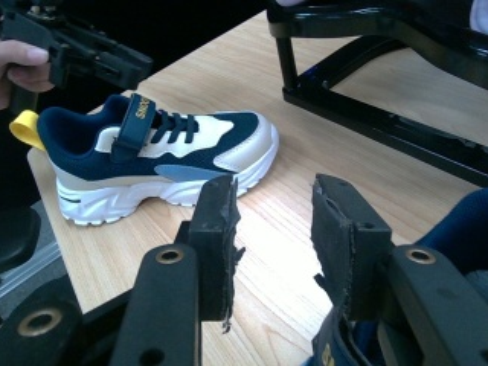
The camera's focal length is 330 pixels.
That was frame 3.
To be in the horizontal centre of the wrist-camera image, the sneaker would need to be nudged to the right.
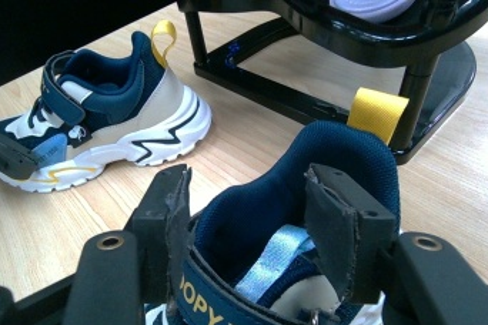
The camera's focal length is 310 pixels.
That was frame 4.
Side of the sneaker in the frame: left.
